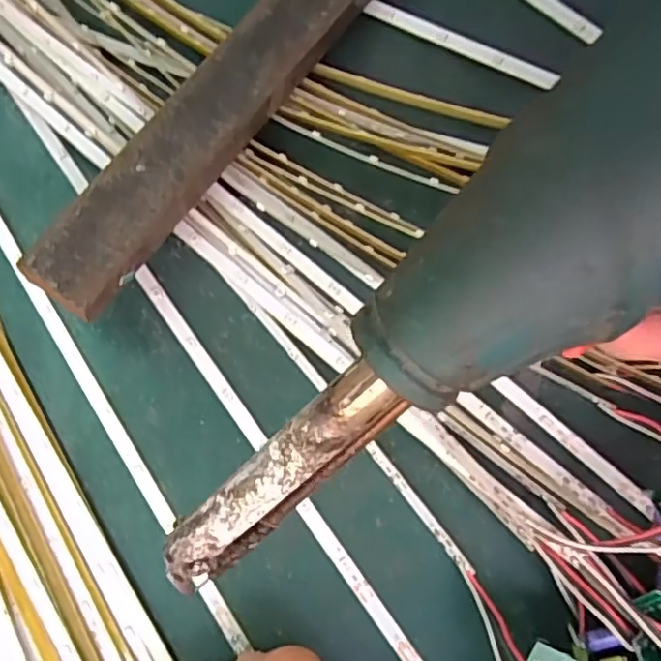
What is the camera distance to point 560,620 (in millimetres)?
227

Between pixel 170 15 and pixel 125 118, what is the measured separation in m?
0.05

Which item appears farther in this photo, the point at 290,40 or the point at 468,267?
the point at 290,40

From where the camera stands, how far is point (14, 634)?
21.2 centimetres

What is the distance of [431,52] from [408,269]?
198mm

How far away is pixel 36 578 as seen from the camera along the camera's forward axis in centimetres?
21.6

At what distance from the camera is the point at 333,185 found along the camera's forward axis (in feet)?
0.84

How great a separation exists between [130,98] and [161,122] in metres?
0.04

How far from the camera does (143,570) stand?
0.744 feet

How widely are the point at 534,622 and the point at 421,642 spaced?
4.0cm

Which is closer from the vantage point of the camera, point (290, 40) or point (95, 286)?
point (95, 286)

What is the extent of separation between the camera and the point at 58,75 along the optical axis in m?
0.27

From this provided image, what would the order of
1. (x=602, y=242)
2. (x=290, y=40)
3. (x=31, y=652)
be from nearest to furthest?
(x=602, y=242)
(x=31, y=652)
(x=290, y=40)

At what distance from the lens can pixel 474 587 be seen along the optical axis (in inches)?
8.84

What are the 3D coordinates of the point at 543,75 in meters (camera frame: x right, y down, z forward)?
(0.085, -0.102, 0.278)

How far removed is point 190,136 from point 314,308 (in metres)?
0.08

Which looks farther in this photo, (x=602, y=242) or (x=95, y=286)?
(x=95, y=286)

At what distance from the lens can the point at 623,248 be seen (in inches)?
4.34

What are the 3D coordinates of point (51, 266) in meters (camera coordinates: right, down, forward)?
(-0.096, -0.022, 0.213)

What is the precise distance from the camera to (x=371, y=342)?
0.13 m

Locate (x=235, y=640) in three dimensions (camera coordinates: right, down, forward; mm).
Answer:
(-34, 112, 222)

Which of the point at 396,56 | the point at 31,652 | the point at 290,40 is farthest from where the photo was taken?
the point at 396,56
